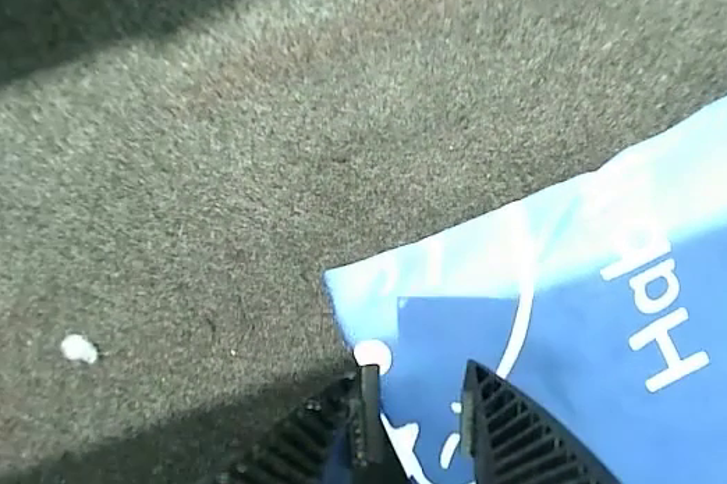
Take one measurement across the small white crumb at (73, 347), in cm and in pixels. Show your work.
Physical size ≈ 1.2 cm
Edge pixels: (59, 345), (97, 351)
Size in pixels = √((97 - 59)² + (351 - 345)²) = 38 px
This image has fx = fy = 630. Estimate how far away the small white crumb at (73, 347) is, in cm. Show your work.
Distance = focal length × physical size / size in pixels = 630 × 1.2 / 38 = 19.9 cm
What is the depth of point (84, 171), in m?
0.181
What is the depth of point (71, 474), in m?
0.200
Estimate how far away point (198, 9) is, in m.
0.173
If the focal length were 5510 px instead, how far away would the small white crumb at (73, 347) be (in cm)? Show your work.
Distance = focal length × physical size / size in pixels = 5510 × 1.2 / 38 = 174.0 cm
